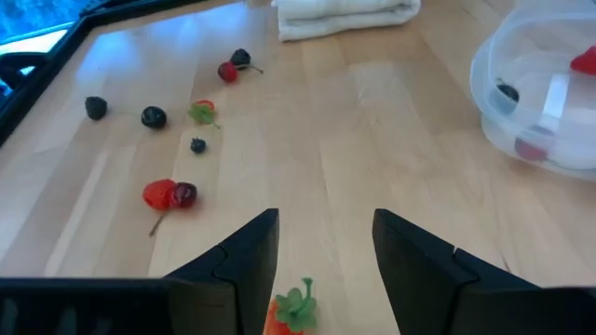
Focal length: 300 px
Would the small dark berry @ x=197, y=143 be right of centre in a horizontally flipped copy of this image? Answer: yes
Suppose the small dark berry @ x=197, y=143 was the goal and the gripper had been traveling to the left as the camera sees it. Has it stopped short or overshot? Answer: stopped short
